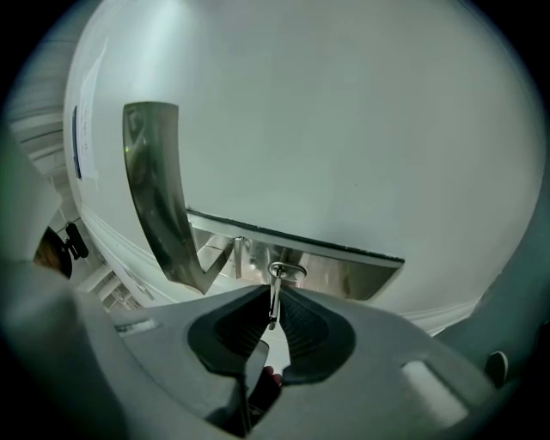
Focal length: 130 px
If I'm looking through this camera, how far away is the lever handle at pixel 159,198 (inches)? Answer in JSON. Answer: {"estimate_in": 1.9}
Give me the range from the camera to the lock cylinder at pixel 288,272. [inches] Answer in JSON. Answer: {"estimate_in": 4.8}
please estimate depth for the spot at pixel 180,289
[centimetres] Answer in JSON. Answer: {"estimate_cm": 19.5}
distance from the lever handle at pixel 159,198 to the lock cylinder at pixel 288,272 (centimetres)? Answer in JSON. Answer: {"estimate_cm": 11.7}
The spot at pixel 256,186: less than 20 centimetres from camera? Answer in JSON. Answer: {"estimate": true}
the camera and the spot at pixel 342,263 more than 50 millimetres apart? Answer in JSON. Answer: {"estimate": true}
